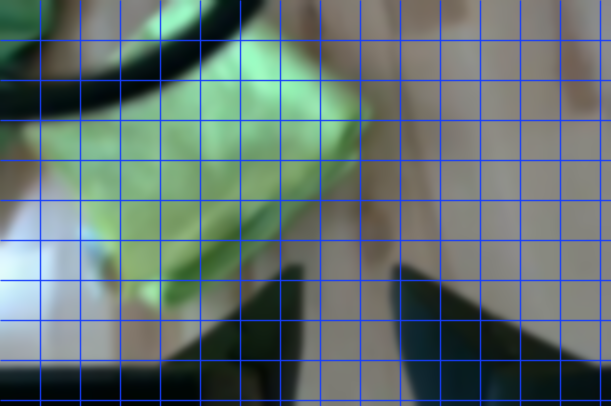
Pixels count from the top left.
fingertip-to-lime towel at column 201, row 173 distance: 0.11 m
